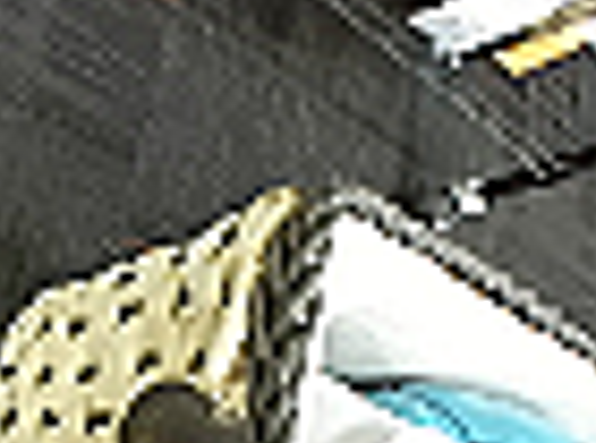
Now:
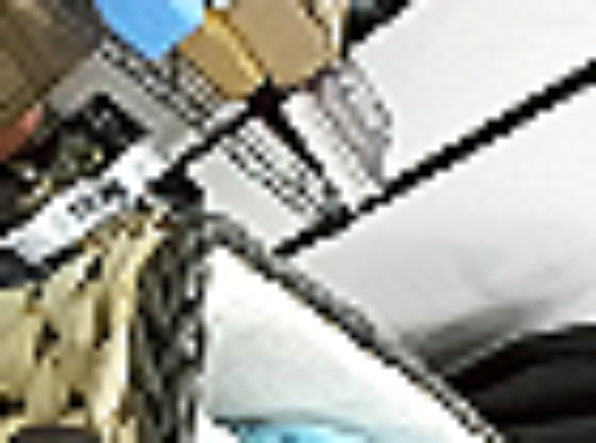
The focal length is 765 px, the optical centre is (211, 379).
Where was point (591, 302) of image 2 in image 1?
out of view
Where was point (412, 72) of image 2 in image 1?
out of view
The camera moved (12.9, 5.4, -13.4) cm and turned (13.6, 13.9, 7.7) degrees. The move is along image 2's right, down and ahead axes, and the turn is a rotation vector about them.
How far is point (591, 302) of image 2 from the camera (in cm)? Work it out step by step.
Same point in image 1: out of view, so can't triangulate
Depth by eye ≈ 191.1 cm
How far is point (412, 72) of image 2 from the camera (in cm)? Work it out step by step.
Same point in image 1: out of view, so can't triangulate
Depth by eye ≈ 132.1 cm
